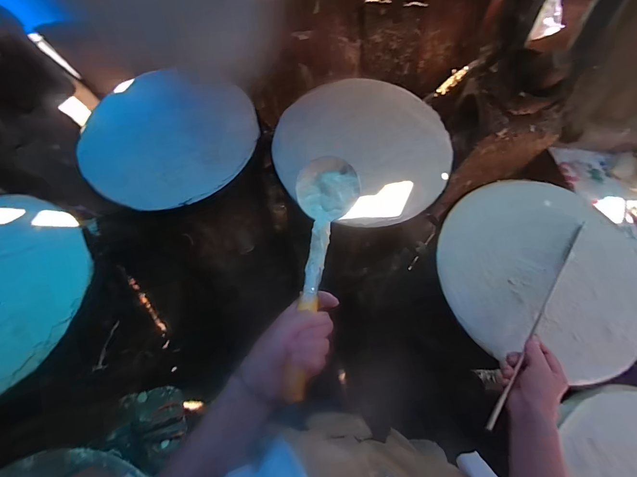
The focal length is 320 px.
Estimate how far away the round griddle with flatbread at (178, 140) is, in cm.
69.1
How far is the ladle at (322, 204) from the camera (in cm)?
42.4
